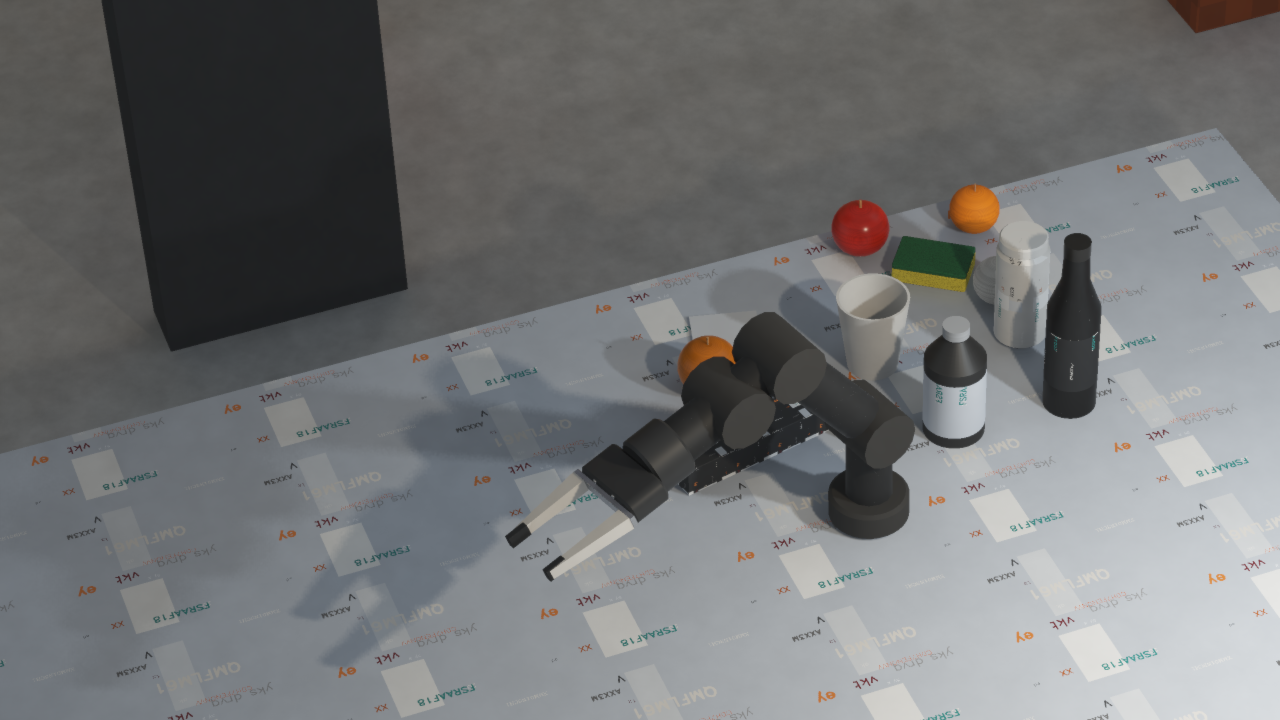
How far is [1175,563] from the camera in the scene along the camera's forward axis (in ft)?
12.338

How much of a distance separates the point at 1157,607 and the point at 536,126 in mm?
2162

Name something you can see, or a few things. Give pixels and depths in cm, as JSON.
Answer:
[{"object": "bottle", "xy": [1072, 335], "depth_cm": 386.0}]

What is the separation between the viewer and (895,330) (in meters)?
3.952

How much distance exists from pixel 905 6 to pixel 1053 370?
2047 millimetres

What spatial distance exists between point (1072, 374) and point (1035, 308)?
0.405ft

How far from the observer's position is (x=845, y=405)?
3.668 metres

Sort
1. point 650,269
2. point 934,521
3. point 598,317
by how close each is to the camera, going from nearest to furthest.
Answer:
point 934,521, point 598,317, point 650,269

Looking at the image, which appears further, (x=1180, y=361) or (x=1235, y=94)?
(x=1235, y=94)

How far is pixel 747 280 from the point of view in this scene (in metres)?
4.145

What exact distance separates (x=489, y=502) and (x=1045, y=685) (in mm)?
657

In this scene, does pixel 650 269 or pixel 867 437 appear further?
pixel 650 269

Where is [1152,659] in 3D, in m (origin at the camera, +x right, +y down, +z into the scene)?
(0.532, 0.311, 3.655)

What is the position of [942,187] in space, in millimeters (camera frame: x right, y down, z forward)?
(472, -269, 5492)

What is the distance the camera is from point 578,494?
11.772 ft

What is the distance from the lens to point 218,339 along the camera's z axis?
5.283 metres

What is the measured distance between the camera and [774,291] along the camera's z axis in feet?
13.544

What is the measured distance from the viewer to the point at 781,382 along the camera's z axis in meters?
3.567
